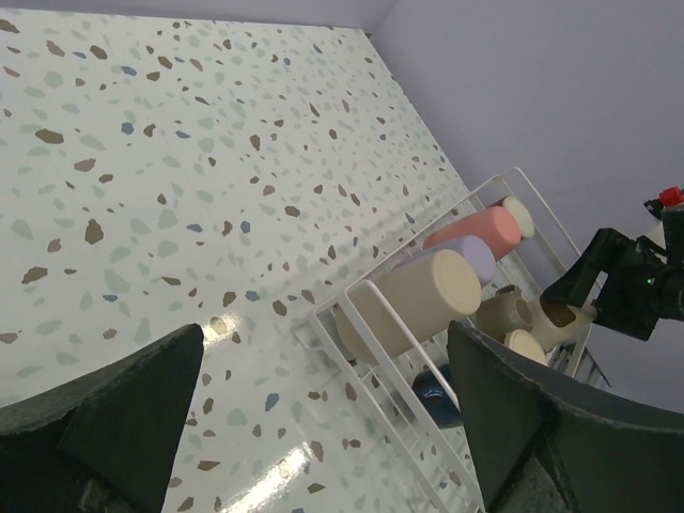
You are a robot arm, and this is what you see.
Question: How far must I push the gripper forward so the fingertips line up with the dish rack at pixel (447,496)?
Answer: Approx. 3.1 centimeters

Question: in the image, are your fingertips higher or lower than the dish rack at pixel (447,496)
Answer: Higher

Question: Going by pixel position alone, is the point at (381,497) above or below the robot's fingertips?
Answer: Below

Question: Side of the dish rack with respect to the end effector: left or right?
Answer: Right

